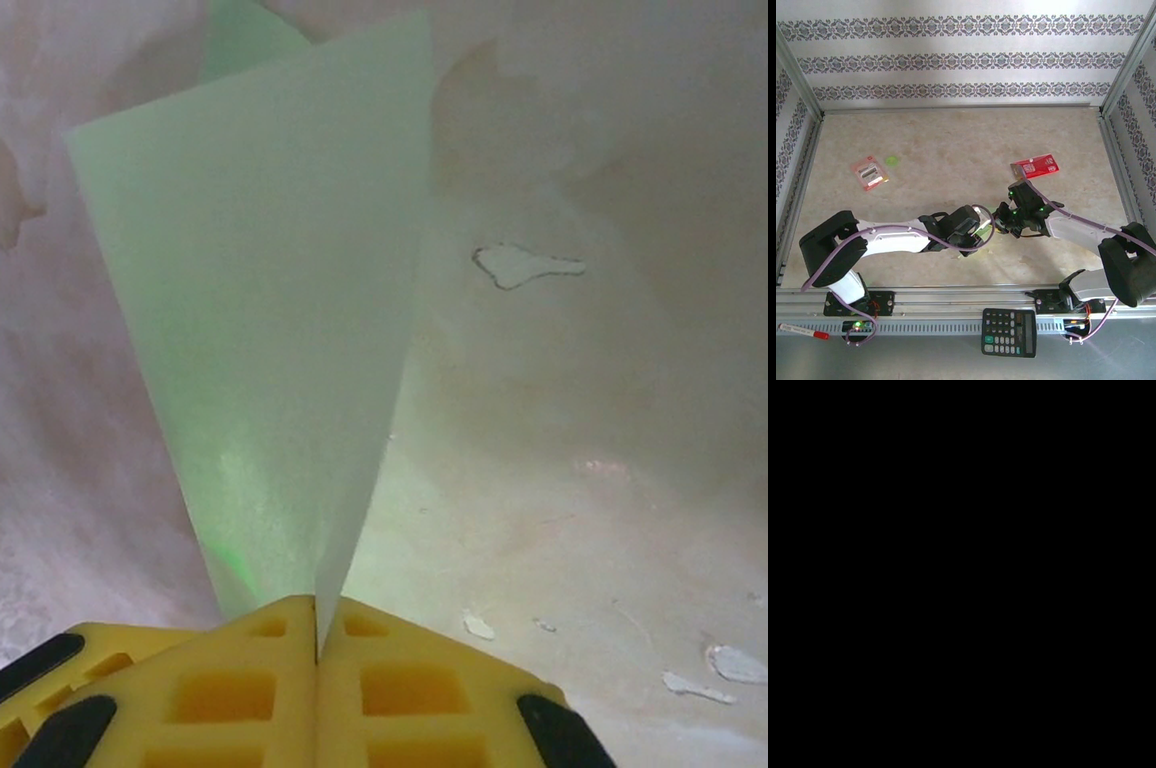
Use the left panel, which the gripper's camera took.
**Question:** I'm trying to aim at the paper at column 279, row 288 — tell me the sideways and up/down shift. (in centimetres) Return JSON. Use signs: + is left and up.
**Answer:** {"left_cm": 0.6, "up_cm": 3.5}

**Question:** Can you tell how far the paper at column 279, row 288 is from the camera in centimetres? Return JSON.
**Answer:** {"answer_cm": 12.8}

